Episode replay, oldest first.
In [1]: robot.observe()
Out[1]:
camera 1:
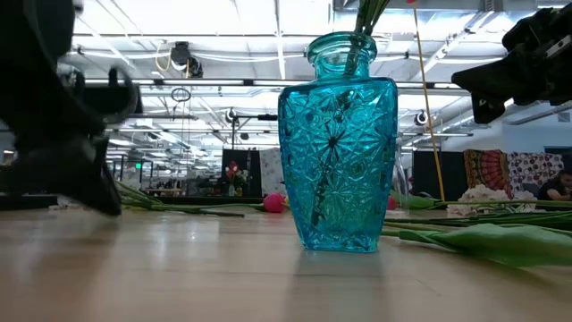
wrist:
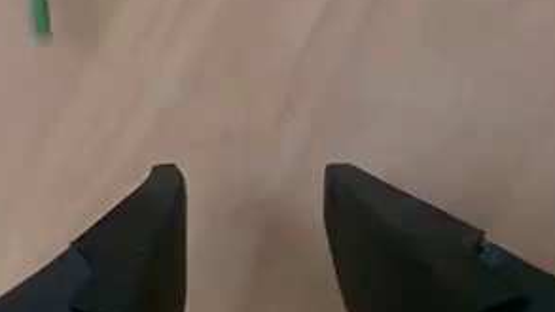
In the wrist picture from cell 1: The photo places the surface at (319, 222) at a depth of 12.1 cm.
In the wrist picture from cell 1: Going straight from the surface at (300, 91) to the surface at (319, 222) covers 2.6 cm.
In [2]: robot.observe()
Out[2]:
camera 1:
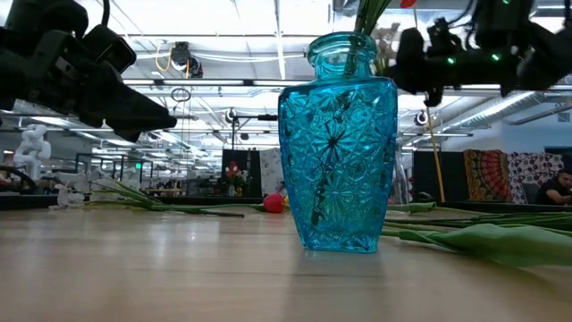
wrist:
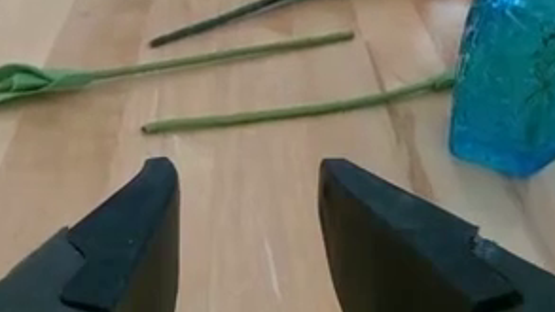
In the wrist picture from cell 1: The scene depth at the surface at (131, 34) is 13.6 cm.
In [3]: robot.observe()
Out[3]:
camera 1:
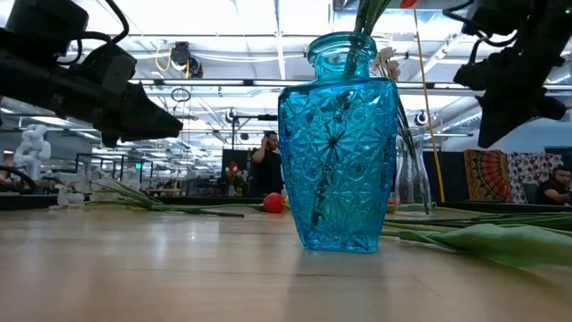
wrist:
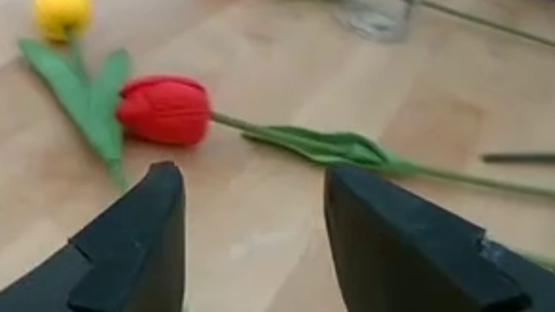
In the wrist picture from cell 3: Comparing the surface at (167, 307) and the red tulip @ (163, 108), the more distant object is the red tulip @ (163, 108).
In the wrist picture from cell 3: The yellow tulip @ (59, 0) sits 33.7 cm from the camera.
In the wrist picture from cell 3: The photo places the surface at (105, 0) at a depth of 40.6 cm.
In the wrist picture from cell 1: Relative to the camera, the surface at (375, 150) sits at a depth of 12.0 cm.
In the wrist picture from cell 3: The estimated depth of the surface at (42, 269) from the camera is 6.6 cm.
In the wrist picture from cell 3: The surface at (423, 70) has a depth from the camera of 44.5 cm.
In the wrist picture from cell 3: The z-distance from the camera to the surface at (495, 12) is 57.1 cm.
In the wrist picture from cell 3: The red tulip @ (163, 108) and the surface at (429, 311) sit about 23.2 cm from each other.
